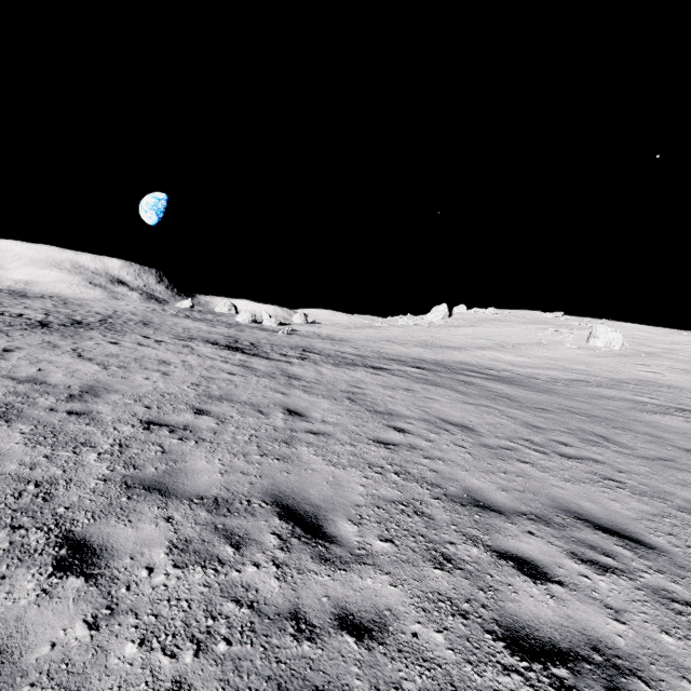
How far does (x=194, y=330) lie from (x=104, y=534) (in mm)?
24563

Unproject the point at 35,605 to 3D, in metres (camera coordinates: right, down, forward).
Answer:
(-2.10, 1.75, 2.33)

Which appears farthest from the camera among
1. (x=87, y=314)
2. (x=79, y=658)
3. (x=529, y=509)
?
(x=87, y=314)

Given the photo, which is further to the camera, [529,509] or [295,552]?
[529,509]

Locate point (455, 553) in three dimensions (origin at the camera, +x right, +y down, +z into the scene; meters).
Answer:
(1.14, 2.16, 3.59)

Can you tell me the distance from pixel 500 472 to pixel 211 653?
5.19m

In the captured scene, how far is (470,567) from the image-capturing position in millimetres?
3402

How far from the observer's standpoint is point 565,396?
15273 millimetres

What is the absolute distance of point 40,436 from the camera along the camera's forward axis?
189 inches

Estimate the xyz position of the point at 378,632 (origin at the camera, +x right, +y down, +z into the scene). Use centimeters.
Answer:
(24, 211, 254)

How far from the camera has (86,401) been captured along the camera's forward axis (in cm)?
654

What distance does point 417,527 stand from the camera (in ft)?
13.0

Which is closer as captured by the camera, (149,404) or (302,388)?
(149,404)

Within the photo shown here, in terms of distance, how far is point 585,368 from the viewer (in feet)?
86.9

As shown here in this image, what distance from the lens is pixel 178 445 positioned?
17.0ft

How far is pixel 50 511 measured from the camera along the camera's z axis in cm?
330

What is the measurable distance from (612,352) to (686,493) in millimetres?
33328

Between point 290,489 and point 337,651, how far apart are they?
215cm

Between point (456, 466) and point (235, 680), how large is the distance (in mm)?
4650

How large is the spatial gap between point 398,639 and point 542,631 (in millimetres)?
1228

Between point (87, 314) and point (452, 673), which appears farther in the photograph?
point (87, 314)

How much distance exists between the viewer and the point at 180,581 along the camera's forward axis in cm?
272

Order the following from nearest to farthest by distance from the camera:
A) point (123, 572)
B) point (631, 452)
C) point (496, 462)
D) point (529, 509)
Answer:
point (123, 572) → point (529, 509) → point (496, 462) → point (631, 452)
